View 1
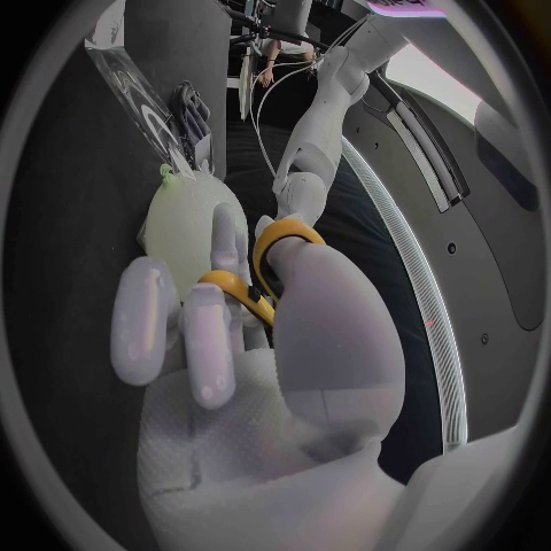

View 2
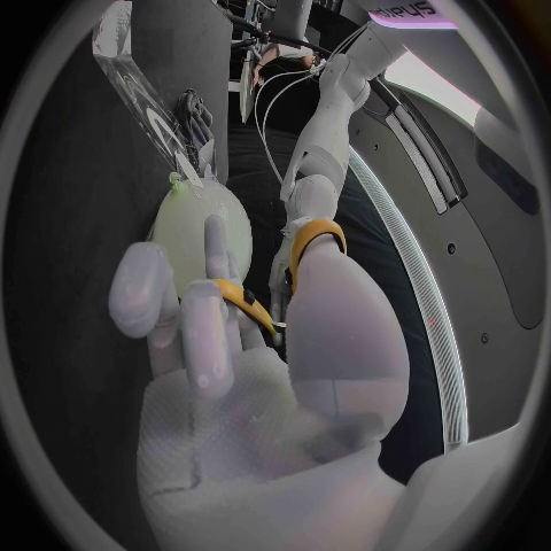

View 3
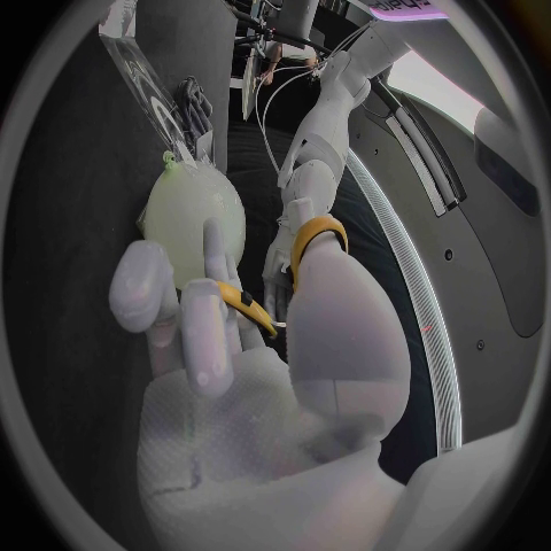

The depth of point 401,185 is 1.2 m.
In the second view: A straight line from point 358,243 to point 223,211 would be 1.3 m long.
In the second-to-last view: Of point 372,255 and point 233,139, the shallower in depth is point 372,255.
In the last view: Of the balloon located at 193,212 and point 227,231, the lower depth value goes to the balloon located at 193,212.
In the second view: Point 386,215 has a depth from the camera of 1.4 m.
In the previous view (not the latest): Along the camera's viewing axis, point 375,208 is 1.5 m out.
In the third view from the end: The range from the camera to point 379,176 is 1.5 m.
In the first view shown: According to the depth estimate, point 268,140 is 1.8 m from the camera.
